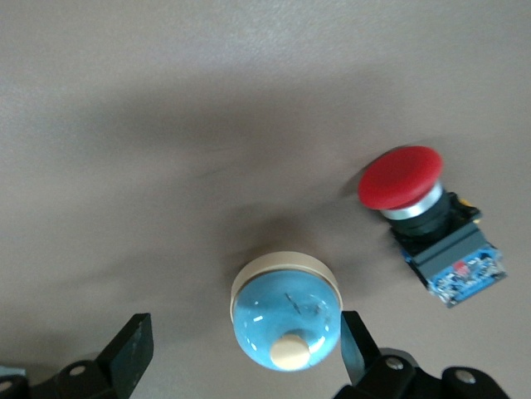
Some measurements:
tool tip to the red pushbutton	101 millimeters
